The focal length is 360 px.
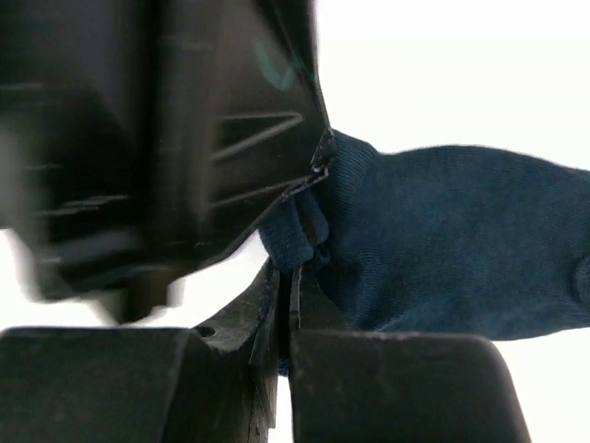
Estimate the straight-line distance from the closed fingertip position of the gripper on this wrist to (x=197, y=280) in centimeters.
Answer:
4.2

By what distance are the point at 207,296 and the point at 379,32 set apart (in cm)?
12.9

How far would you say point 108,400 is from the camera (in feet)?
0.099

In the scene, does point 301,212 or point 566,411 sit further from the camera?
point 566,411

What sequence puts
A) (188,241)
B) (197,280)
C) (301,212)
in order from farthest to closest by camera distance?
1. (197,280)
2. (301,212)
3. (188,241)

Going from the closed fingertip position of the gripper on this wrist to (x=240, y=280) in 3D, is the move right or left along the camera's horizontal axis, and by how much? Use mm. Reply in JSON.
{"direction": "left", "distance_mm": 22}

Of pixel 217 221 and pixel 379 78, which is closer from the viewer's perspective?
pixel 217 221

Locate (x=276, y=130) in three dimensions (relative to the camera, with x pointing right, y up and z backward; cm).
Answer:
(-0.7, 2.2, -9.2)

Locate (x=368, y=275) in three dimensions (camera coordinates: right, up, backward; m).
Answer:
(0.025, -0.021, -0.139)

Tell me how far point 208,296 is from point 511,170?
0.441 ft

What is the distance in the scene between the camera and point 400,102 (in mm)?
143

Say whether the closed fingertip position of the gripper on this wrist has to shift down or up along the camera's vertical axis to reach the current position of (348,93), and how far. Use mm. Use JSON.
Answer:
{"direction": "up", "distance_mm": 68}

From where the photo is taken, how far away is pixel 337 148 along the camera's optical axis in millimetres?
129

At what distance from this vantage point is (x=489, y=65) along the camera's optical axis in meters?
0.140

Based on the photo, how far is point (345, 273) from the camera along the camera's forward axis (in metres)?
0.140

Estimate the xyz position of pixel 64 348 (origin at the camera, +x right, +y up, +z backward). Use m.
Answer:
(-0.022, -0.012, -0.033)

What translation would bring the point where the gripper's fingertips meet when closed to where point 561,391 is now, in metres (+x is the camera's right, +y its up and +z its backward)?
(0.123, -0.060, -0.014)

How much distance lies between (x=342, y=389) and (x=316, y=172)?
9.6cm

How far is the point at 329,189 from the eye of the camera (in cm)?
13.2

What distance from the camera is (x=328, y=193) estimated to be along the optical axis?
13.2cm

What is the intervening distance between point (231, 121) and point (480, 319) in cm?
12.5

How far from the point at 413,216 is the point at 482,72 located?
0.205 feet

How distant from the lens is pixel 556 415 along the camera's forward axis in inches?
6.49

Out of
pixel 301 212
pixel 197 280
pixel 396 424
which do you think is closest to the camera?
pixel 396 424

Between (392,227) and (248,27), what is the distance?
92 millimetres

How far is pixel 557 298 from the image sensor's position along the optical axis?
140 mm

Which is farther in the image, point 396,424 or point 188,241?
point 188,241
